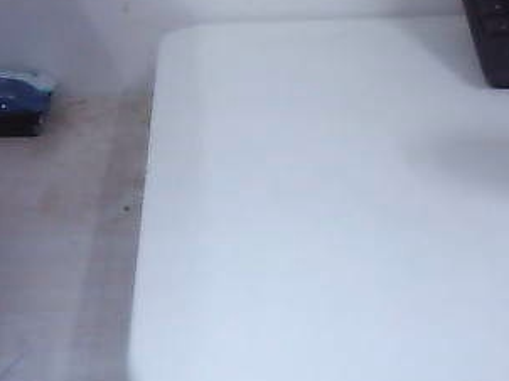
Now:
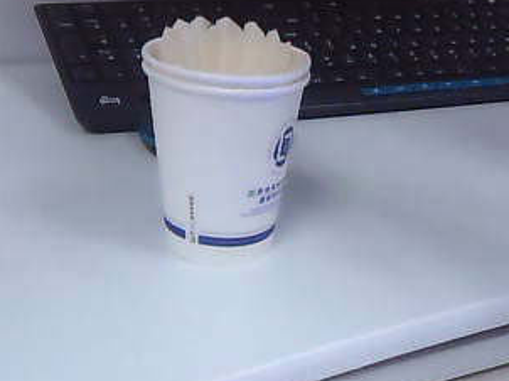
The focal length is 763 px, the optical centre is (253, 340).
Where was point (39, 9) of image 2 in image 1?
out of view
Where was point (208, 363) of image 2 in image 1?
out of view
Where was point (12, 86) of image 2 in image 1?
[413, 38]
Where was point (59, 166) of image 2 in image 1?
[463, 120]
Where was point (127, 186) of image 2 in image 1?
out of view
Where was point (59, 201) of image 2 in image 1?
[464, 156]
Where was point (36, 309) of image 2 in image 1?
[443, 264]
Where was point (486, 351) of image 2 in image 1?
out of view
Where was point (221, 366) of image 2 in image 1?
out of view
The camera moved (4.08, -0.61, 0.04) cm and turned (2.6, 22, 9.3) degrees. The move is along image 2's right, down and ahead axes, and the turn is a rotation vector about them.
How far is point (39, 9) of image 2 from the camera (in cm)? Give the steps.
In image 1: out of view, so can't triangulate
Depth ≈ 55.5 cm
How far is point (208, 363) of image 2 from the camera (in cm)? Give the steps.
In image 1: out of view, so can't triangulate
Depth ≈ 29.5 cm
